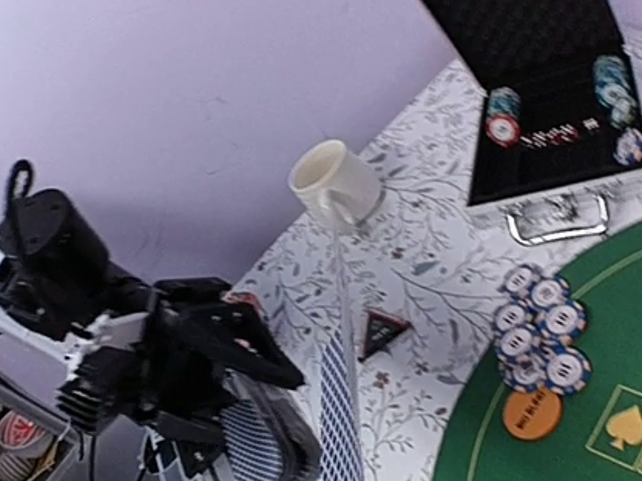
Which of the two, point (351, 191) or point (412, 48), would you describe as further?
point (412, 48)

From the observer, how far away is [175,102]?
73.2cm

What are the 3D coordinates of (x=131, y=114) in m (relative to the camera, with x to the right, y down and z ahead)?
(-0.274, -0.181, 0.713)

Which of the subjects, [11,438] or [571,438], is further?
[11,438]

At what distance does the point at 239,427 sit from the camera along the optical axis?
27.9 cm

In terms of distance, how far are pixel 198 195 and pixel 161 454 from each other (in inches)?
15.24

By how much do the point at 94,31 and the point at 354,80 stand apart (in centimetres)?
41.1

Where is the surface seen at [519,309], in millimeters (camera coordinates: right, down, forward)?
(178, 62, 448)

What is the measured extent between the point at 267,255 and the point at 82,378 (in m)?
0.558

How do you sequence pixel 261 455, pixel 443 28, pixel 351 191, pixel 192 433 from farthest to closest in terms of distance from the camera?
pixel 351 191
pixel 443 28
pixel 192 433
pixel 261 455

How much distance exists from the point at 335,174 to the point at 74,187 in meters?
0.385

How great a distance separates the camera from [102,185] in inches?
28.82

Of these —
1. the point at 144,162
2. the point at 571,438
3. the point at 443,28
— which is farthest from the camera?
the point at 144,162

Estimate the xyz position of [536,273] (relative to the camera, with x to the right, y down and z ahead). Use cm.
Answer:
(19.8, 3.0, 45.7)

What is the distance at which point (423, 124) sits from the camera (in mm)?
750

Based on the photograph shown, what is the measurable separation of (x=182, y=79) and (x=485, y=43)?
0.421 metres

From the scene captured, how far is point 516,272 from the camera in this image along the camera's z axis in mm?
474

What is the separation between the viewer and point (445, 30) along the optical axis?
0.582 metres

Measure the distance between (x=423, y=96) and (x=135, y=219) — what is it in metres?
0.488

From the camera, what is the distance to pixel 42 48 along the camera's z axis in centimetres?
62.4

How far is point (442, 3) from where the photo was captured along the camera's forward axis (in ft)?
1.808

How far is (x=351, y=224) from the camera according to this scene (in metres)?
0.667

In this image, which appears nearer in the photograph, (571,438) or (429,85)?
(571,438)
